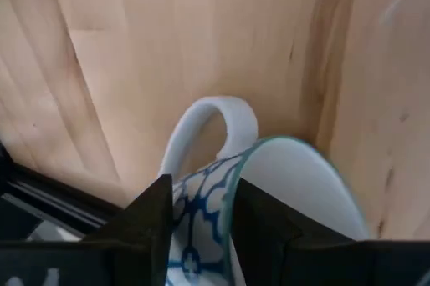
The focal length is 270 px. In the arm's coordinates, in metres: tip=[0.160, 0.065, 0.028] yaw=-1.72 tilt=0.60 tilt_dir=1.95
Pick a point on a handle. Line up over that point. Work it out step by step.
Handle: at (212, 120)
Where the gripper would land: (240, 128)
Gap right in the picture ~ -0.015 m
Gap up in the picture ~ 0.001 m
Picture right, in the arm's axes = (cos(yaw), sin(yaw)) = (cos(-1.72), sin(-1.72)) = (-0.149, -0.989)
Picture up, in the arm's axes = (-sin(yaw), cos(yaw)) = (0.989, -0.149)
Move = gap right * picture right + gap up * picture up = -0.015 * (-0.149, -0.989) + 0.001 * (0.989, -0.149) = (0.003, 0.015) m
Target = tip + move = (0.160, 0.065) + (0.003, 0.015) = (0.163, 0.080) m
Distance to move = sqrt(0.003**2 + 0.015**2) = 0.015 m
Lined up before moving (within 0.02 m)? 0.015 < 0.02, so yes
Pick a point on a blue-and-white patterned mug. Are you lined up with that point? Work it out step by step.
Blue-and-white patterned mug: at (295, 173)
Where the gripper would land: (240, 128)
Gap right in the picture ~ 0.032 m
Gap up in the picture ~ -0.004 m
Picture right, in the arm's axes = (cos(yaw), sin(yaw)) = (cos(-1.72), sin(-1.72)) = (-0.149, -0.989)
Picture up, in the arm's axes = (-sin(yaw), cos(yaw)) = (0.989, -0.149)
Move = gap right * picture right + gap up * picture up = 0.032 * (-0.149, -0.989) + (-0.004) * (0.989, -0.149) = (-0.009, -0.031) m
Target = tip + move = (0.160, 0.065) + (-0.009, -0.031) = (0.151, 0.034) m
Distance to move = sqrt((-0.009)**2 + (-0.031)**2) = 0.032 m
Lined up (within 0.02 m)? 0.032 >= 0.02, so no
